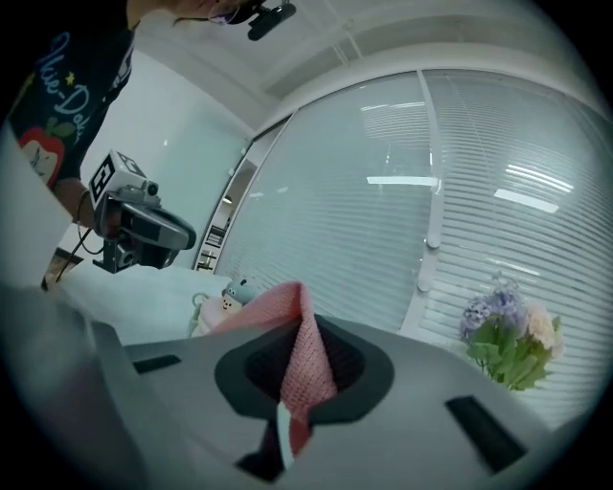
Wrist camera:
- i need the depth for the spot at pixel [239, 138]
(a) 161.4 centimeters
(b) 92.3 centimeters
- a
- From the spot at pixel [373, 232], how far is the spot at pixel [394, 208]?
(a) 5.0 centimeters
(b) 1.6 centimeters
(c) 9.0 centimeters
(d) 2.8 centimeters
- c
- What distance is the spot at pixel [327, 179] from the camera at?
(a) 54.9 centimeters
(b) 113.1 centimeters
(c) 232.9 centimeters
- a
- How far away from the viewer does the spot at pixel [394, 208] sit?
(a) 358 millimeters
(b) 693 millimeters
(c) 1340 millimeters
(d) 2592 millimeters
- a
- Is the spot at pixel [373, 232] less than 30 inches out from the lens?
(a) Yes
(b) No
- a
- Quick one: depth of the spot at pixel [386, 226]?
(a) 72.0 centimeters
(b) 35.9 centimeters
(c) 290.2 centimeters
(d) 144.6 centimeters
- b
